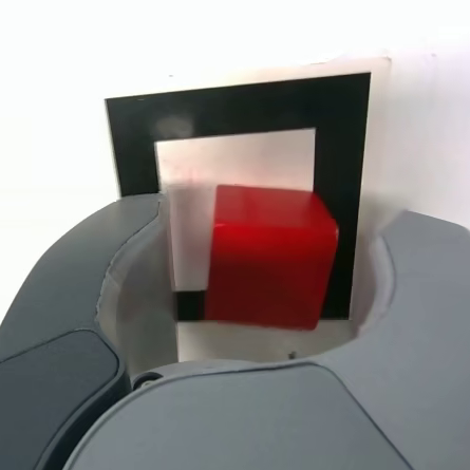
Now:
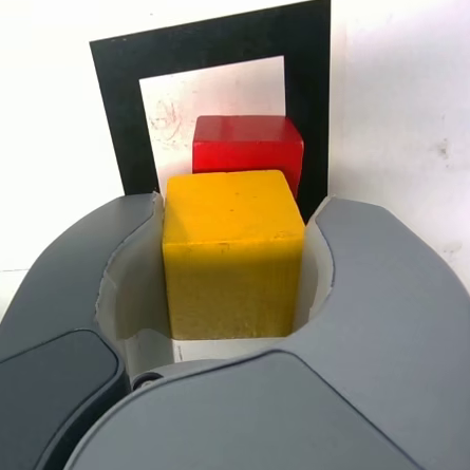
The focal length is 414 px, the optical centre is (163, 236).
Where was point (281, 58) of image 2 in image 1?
[312, 131]
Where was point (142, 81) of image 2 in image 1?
[158, 144]
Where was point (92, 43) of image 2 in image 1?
[108, 101]
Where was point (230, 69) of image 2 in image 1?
[256, 138]
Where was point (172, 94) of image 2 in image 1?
[191, 160]
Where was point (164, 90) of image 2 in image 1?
[182, 155]
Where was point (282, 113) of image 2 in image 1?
[309, 188]
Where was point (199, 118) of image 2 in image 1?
[218, 187]
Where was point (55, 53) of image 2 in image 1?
[66, 108]
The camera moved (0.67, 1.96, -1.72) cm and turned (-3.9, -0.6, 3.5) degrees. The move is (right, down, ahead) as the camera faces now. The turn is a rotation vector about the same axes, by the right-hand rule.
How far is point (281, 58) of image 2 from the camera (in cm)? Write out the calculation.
In image 1: (312, 131)
Lens distortion: small
Without the rotation = (312, 131) rotated by (3.9, 0.6, -3.5) degrees = (312, 91)
Parallax in y = 91 - 58 = 33 px
Pixels from centre = 91 - 236 = -145 px
Depth = (focal length × move down - pixels from centre × move ahead) / parallax = (414 × 1.96 - (-145) × (-1.72)) / 33 = (811.44 - 249.4) / 33 = 562.04 / 33 = 17.0 cm
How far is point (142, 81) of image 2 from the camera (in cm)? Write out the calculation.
In image 1: (158, 144)
Lens distortion: small
Without the rotation = (158, 144) rotated by (3.9, 0.6, -3.5) degrees = (156, 114)
Parallax in y = 114 - 81 = 33 px
Pixels from centre = 114 - 236 = -122 px
Depth = (focal length × move down - pixels from centre × move ahead) / parallax = (414 × 1.96 - (-122) × (-1.72)) / 33 = (811.44 - 209.84) / 33 = 601.6 / 33 = 18.2 cm
